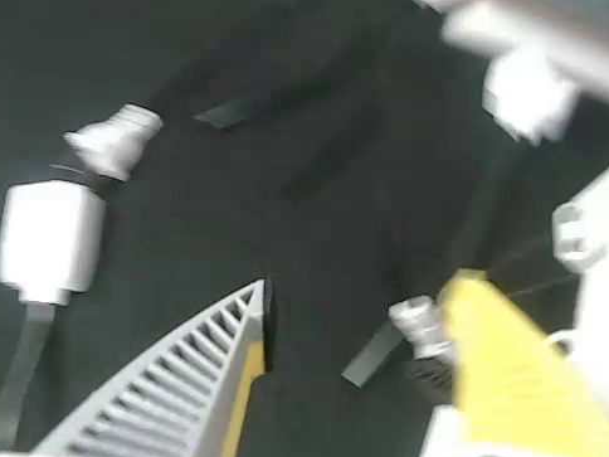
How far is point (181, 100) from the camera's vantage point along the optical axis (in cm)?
31.8

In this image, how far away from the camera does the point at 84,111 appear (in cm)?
32.9

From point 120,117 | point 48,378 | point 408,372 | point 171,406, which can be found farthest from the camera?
point 120,117

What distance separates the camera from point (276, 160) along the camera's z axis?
0.948 feet

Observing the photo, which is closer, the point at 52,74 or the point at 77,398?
the point at 77,398

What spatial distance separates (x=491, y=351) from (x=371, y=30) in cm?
24.1

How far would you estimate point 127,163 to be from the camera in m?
0.30

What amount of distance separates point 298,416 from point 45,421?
0.11 m

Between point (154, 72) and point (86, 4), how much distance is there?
8.7cm

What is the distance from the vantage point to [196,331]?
0.10 meters

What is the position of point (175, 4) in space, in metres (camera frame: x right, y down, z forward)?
(-0.081, -0.141, 0.351)

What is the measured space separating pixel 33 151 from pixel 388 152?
0.20 meters

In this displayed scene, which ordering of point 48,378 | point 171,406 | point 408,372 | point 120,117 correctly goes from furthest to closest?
point 120,117
point 48,378
point 408,372
point 171,406

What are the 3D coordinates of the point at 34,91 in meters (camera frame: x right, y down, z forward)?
(-0.165, -0.084, 0.345)

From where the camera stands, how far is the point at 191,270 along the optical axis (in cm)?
27.3

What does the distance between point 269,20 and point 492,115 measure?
0.14 m

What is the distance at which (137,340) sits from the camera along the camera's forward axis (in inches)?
10.38

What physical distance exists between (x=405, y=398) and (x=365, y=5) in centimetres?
21.2

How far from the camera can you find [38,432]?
25.6 cm

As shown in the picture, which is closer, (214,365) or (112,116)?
(214,365)

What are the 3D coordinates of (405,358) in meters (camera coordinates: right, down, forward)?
(0.041, 0.052, 0.237)

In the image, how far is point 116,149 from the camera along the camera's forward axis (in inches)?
11.79

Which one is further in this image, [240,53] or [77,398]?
[240,53]
